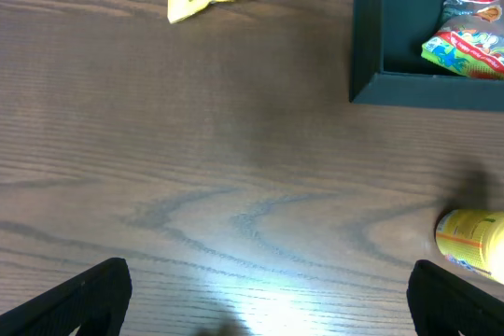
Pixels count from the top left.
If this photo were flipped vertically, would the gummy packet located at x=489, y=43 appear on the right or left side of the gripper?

Right

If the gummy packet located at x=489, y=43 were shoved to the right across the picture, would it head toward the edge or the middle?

The edge

